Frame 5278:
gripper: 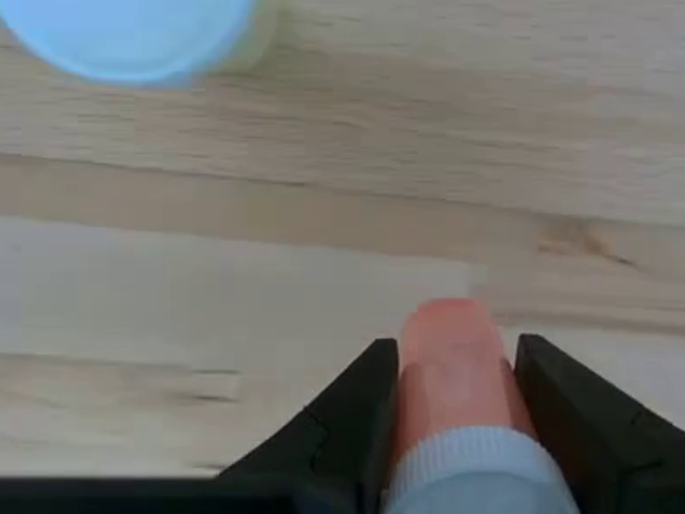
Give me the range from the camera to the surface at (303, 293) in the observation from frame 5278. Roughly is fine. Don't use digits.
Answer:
Nineteen centimetres.
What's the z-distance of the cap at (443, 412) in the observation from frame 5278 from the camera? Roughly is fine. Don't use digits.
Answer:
Eight centimetres.
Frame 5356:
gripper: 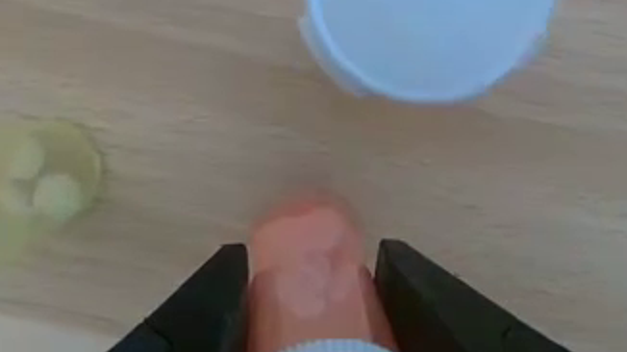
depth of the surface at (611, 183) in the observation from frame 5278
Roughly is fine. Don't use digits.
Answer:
Eighteen centimetres.
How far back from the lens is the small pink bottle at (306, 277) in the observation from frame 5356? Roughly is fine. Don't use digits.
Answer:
Ten centimetres.
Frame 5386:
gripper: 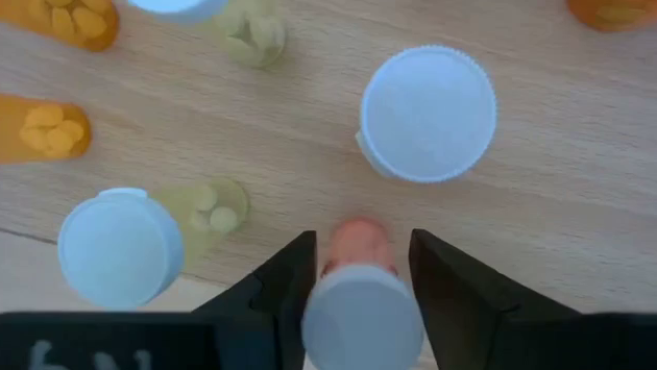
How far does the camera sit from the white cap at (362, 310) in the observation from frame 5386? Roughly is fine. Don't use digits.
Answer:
Seven centimetres.
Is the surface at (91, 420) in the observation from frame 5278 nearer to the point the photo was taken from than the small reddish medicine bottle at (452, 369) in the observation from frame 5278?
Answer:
Nope.
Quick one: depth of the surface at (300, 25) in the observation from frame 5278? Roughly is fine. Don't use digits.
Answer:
Seventeen centimetres.
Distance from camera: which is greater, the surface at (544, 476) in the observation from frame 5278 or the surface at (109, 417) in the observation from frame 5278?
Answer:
The surface at (109, 417) in the observation from frame 5278.
